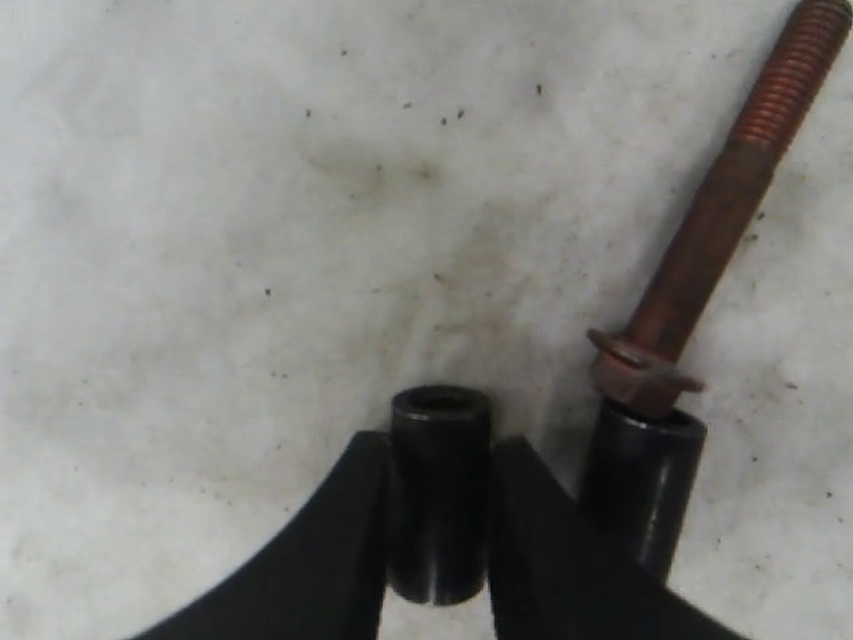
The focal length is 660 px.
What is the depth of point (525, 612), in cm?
8.1
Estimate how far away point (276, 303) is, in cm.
11.9
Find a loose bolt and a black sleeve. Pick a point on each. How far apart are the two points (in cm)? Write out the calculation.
Loose bolt: at (707, 227), depth ≈ 10.7 cm
Black sleeve: at (439, 522), depth ≈ 10.9 cm
Gap in the image plane ≈ 6.5 cm
Depth gap = 10.9 - 10.7 = 0.2 cm
Straight-line distance = sqrt(gap in the image plane^2 + depth gap^2) = sqrt(6.5^2 + 0.2^2) = 6.5 cm
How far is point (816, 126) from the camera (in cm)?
11.3
